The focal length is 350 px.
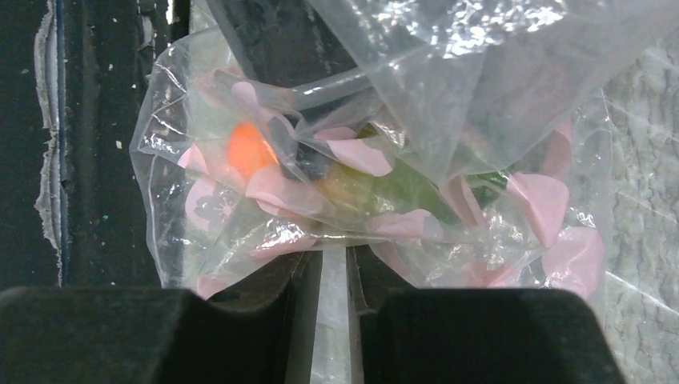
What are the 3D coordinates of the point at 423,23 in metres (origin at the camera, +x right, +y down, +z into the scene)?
(0.018, -0.039, 0.081)

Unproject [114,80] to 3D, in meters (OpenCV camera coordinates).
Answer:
(-0.125, -0.059, 0.186)

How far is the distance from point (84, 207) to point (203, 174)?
0.249 ft

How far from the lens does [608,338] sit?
0.608ft

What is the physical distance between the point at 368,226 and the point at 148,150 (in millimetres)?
139

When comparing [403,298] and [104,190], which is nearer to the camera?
[403,298]

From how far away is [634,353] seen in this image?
185 mm

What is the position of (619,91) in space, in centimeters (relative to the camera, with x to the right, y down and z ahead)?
(13.5, -4.9, 16.9)

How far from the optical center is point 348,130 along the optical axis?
100mm

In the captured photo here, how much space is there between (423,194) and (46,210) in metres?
0.209

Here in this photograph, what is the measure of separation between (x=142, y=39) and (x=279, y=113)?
13.4cm

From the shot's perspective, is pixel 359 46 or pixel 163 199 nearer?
pixel 359 46

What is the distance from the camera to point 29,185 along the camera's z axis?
0.193 metres

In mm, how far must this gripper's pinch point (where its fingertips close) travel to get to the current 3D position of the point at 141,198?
118

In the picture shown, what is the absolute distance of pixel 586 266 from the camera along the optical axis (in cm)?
17.7

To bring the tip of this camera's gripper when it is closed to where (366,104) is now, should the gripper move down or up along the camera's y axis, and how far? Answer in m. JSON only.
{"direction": "up", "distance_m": 0.042}

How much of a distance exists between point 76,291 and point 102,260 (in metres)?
0.204

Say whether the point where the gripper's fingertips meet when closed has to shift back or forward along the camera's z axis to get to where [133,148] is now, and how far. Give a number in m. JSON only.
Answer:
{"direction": "forward", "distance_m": 0.041}

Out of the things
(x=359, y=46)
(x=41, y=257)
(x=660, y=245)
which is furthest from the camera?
(x=41, y=257)

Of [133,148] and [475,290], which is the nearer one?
[475,290]

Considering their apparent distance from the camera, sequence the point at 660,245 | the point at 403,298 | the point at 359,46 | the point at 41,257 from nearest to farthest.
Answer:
1. the point at 403,298
2. the point at 359,46
3. the point at 660,245
4. the point at 41,257

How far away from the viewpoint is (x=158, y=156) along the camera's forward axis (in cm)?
18.9

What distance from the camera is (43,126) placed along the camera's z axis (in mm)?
189

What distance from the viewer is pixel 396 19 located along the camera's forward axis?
0.081 metres

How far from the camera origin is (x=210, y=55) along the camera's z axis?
18.2 centimetres

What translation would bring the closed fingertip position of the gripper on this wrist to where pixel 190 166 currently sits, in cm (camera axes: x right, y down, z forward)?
(-7.8, -3.2, 3.8)

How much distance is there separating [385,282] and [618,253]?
0.536ft
